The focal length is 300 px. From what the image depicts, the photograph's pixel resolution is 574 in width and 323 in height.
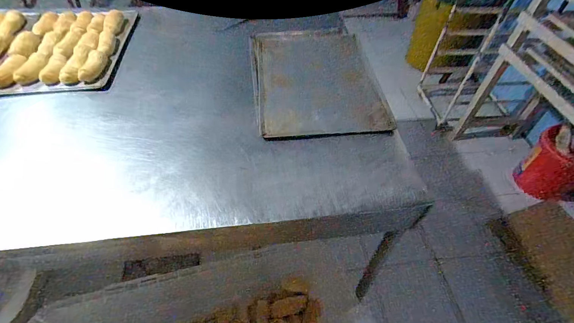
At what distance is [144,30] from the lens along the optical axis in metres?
1.037

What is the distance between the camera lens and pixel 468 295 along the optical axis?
2.001 ft

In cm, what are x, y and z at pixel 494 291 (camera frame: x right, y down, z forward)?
(38.6, 24.2, 56.5)

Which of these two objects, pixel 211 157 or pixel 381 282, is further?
pixel 381 282

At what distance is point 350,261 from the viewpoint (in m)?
0.834

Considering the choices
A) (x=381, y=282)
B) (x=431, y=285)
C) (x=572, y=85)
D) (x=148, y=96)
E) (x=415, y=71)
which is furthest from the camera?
(x=415, y=71)

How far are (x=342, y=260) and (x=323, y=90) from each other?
48.0 centimetres

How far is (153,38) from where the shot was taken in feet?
3.302

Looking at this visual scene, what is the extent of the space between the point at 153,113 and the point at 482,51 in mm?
1688

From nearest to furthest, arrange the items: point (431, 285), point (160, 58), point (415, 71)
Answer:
point (431, 285)
point (160, 58)
point (415, 71)

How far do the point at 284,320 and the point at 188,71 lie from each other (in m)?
0.792

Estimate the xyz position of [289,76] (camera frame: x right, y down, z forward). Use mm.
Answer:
(7, -253, 905)

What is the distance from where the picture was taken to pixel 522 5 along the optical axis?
1.363m

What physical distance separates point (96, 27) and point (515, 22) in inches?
69.32

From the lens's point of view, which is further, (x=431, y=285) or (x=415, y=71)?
(x=415, y=71)

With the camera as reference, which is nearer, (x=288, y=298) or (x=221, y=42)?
(x=288, y=298)

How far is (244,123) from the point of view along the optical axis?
768mm

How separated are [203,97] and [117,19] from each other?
517mm

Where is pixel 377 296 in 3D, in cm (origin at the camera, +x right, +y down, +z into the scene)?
(22.8, 33.9, 76.5)

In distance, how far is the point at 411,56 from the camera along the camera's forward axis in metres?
2.221

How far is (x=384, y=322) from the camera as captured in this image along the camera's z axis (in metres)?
0.738

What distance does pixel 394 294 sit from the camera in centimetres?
73.6

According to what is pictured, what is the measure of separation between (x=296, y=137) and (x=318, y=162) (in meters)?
0.090
